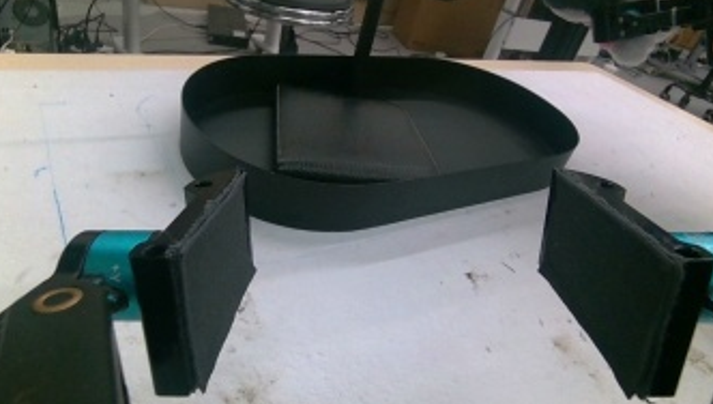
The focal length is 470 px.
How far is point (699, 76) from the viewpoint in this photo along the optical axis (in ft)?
10.904

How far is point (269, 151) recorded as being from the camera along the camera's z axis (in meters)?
0.288

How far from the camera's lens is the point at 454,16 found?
2507 mm

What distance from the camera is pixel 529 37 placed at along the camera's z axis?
220.8 cm

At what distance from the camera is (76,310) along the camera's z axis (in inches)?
2.52

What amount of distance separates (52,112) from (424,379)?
0.252 m

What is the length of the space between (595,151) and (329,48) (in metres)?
2.040

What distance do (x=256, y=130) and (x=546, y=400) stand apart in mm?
223

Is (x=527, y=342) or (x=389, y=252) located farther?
(x=389, y=252)

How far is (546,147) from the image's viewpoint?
0.378m

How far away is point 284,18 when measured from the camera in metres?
1.032

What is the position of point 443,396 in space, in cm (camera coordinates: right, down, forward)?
(3.3, 7.5, 18.0)

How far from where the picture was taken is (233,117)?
31.0cm

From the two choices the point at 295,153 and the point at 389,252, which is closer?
the point at 389,252

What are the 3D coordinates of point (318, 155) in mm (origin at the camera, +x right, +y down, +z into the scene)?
(-22, -27, 274)

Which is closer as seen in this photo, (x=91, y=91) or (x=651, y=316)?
(x=651, y=316)

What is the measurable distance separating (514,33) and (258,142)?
2.190 m

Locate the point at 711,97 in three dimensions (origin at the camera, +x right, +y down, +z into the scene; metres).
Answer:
(2.288, -0.671, 2.966)

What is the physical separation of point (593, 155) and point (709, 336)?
7.70 inches

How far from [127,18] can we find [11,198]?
1.639m

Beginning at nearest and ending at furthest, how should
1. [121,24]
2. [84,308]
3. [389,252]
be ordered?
[84,308] < [389,252] < [121,24]

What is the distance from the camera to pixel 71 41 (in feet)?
5.435

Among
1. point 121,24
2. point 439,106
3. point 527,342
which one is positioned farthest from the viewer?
point 121,24
